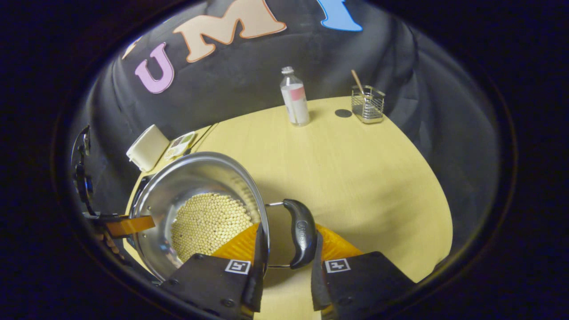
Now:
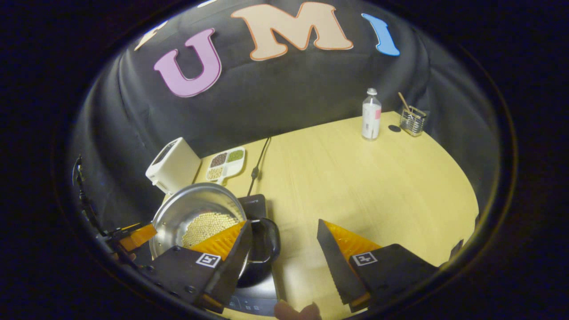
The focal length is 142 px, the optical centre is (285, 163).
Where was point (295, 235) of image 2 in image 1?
hidden
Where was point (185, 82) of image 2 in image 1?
[154, 82]
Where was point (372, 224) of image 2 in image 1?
hidden
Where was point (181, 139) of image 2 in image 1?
[153, 126]
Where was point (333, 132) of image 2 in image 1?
[267, 117]
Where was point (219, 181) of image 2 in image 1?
[170, 159]
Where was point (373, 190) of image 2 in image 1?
[257, 180]
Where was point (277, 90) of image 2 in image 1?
[215, 82]
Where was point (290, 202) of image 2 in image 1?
hidden
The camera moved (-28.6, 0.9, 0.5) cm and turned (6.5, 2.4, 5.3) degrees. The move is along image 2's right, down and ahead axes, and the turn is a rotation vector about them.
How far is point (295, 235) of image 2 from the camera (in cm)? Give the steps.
Same point in image 1: hidden, so can't triangulate
Depth by eye ≈ 27.2 cm
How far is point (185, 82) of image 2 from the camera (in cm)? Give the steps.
Same point in image 1: (154, 82)
Lens distortion: too large to triangulate
Depth by eye ≈ 32.3 cm
